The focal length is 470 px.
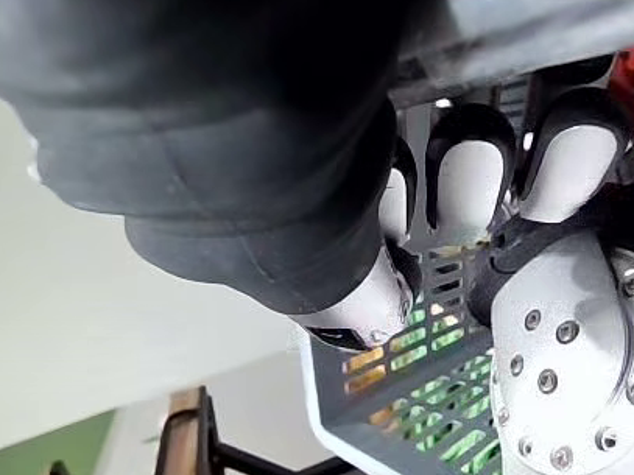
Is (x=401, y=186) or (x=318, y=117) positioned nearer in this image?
(x=318, y=117)

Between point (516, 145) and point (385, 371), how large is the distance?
0.296 metres

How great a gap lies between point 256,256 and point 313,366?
0.281 metres

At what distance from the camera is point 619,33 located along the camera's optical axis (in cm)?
5.5

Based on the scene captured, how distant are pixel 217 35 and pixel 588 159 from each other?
8.8cm

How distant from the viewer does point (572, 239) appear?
6.02 inches

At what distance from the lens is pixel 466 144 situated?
9.7cm

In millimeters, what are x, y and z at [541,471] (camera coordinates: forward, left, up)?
(123, -65, -67)

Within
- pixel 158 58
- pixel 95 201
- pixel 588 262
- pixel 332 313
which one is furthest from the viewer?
pixel 588 262

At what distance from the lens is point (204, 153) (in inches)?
2.26

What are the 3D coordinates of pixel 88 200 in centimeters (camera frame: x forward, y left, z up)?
(6.8, 3.0, 0.5)

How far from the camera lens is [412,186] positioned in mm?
111

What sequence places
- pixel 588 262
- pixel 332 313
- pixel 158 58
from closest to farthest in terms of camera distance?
pixel 158 58 < pixel 332 313 < pixel 588 262

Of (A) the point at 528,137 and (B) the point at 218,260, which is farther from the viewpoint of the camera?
(A) the point at 528,137

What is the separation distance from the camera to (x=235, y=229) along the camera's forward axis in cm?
7.0

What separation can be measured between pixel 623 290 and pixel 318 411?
0.862 feet

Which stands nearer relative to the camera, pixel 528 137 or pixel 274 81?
pixel 274 81

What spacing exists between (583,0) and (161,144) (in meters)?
0.050

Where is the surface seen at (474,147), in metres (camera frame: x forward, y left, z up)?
(0.098, -0.033, 0.019)

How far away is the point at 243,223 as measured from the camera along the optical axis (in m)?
0.068

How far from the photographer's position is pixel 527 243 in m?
0.169

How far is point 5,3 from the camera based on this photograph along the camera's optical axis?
46mm
